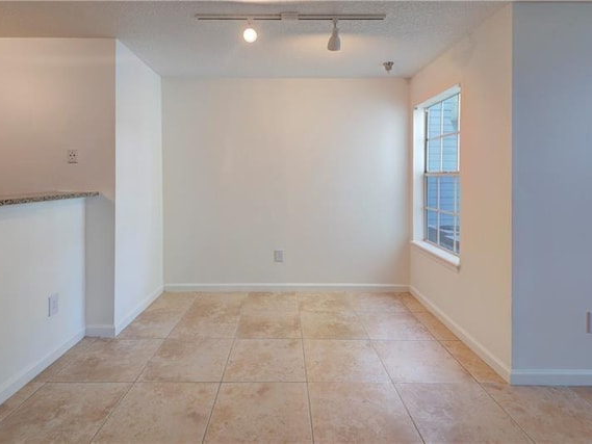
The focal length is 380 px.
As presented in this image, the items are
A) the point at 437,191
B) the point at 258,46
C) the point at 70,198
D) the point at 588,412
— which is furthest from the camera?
the point at 437,191

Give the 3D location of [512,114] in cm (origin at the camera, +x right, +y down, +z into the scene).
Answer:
(120, -60, 217)

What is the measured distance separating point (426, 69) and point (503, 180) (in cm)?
163

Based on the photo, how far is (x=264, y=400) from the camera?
77.1 inches

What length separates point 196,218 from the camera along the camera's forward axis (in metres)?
3.90

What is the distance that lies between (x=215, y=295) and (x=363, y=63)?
8.47 feet

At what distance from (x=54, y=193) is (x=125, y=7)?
4.42 ft

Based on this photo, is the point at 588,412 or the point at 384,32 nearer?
the point at 588,412

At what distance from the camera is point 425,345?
2.68 metres

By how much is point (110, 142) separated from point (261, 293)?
2006mm

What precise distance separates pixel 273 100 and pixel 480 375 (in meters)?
2.94

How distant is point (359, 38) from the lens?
2.78m

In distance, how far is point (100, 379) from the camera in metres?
2.17

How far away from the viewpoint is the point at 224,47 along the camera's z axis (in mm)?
2922

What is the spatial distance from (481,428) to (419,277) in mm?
2030

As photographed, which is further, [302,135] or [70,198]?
[302,135]

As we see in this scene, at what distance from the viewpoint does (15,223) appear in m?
2.01

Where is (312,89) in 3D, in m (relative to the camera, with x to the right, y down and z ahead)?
(0.16, -1.33, 3.85)

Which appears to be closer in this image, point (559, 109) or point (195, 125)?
point (559, 109)

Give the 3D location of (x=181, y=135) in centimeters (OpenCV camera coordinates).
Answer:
(-116, -87, 384)

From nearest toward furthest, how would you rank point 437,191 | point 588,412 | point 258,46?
1. point 588,412
2. point 258,46
3. point 437,191

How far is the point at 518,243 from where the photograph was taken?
7.14ft

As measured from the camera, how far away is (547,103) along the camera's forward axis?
214 centimetres
